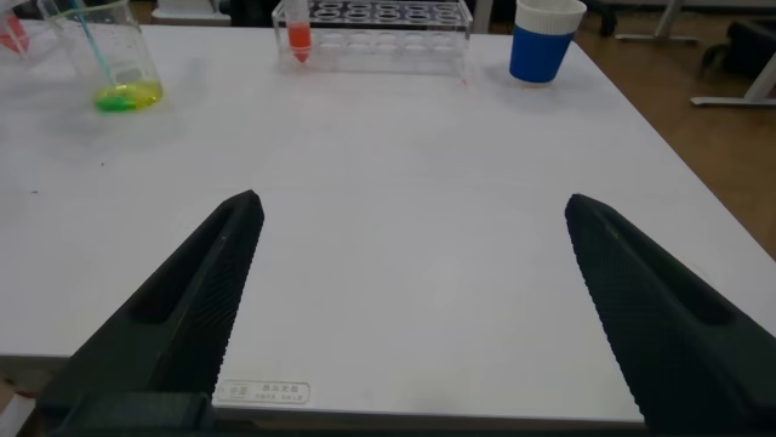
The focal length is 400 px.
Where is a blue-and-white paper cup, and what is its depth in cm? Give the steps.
Location: (548, 18)
Endpoints: (513, 36), (569, 42)
Span in pixels = sqrt((569 - 513)**2 + (42 - 36)**2) = 56 px
True span ~ 6.5 cm
Distance = focal length * true span / span in pixels = 400 * 6.5 / 56 = 46.4 cm
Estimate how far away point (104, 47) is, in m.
0.387
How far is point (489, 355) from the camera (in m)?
0.238
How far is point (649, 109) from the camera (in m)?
1.950
